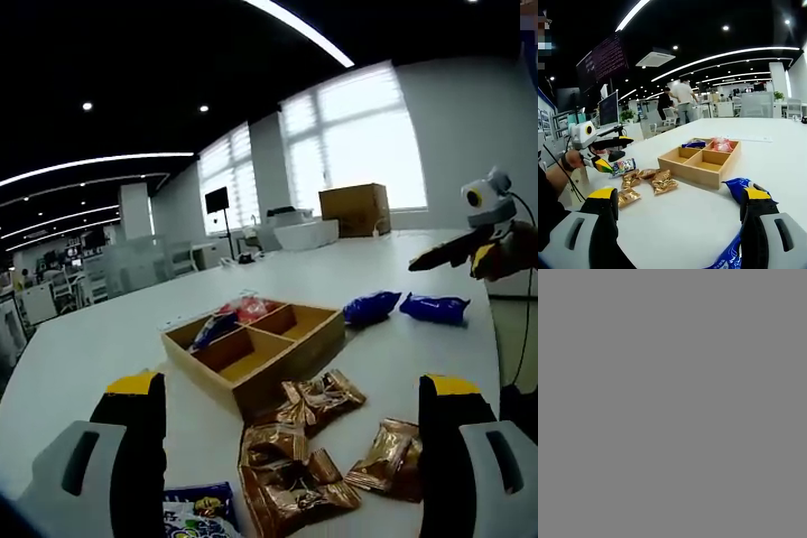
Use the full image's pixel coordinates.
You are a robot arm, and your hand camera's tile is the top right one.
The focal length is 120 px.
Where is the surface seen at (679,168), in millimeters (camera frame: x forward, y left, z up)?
(307, -18, -92)

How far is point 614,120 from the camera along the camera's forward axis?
0.792 metres

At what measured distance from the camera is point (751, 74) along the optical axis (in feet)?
15.200

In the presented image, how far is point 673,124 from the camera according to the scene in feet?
11.937

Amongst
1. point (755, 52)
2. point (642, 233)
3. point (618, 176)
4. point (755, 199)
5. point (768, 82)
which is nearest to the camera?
point (755, 199)

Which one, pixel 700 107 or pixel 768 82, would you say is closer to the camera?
pixel 700 107

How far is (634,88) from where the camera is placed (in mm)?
5296

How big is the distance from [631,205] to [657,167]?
18.2 centimetres

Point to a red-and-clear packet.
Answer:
[722, 144]

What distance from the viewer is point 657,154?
1.713 ft

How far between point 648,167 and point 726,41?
408.1 centimetres

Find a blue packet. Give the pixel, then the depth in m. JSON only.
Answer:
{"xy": [693, 144], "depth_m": 0.407}

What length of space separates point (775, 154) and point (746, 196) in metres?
0.356

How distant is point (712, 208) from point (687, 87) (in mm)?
3269

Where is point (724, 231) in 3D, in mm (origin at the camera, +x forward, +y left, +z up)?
(128, -81, -157)

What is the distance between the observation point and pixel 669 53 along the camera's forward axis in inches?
112.55

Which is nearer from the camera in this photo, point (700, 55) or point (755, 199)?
point (755, 199)

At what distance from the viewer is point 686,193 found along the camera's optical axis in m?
0.249

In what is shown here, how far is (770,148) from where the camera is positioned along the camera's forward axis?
330mm
